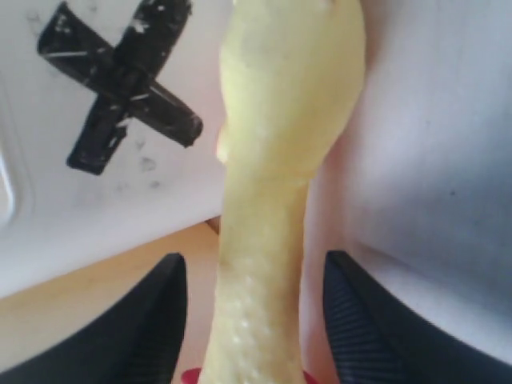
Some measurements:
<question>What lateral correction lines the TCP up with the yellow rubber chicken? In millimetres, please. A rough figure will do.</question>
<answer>Right: 6 mm.</answer>
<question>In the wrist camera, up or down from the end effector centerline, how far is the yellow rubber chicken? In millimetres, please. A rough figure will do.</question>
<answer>Up: 68 mm.</answer>
